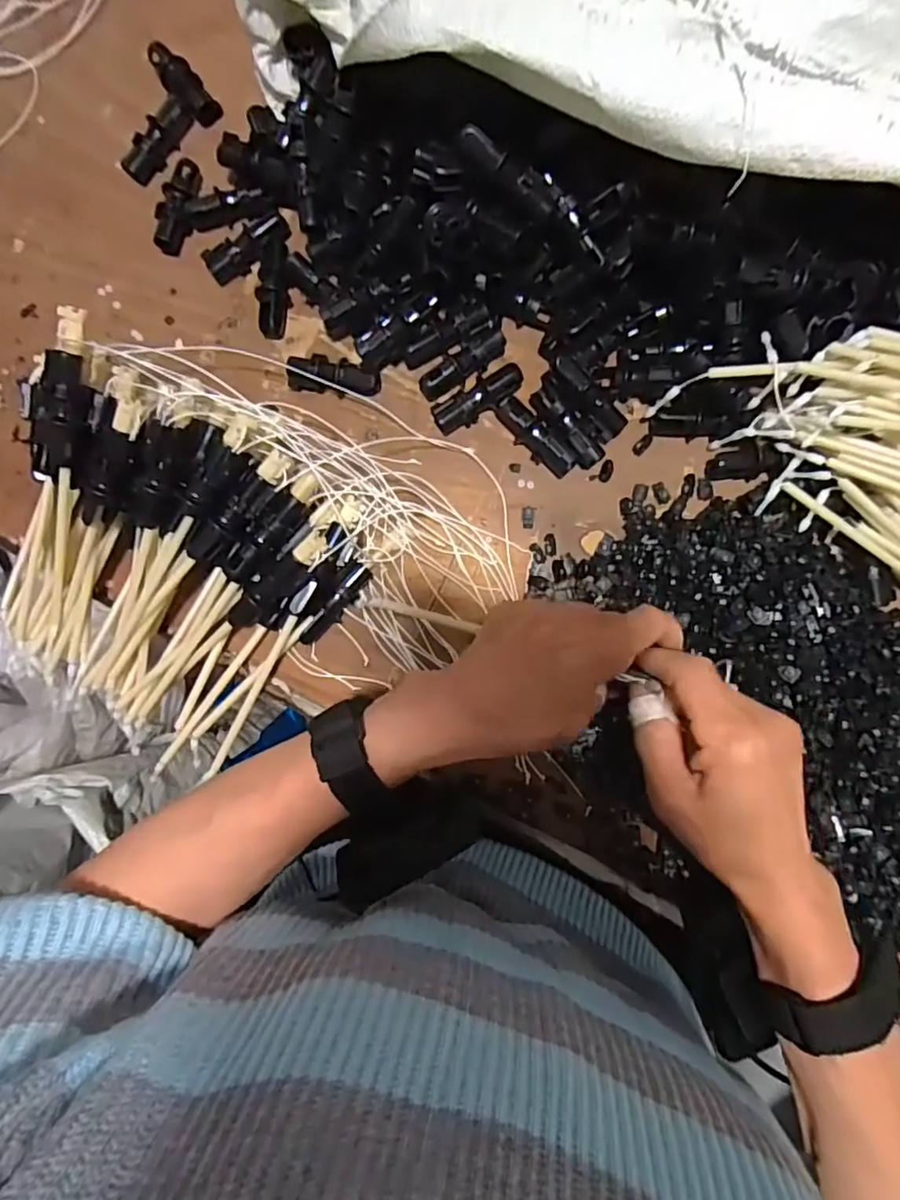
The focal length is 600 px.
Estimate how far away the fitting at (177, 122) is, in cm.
46.3
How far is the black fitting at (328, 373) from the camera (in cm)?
43.4
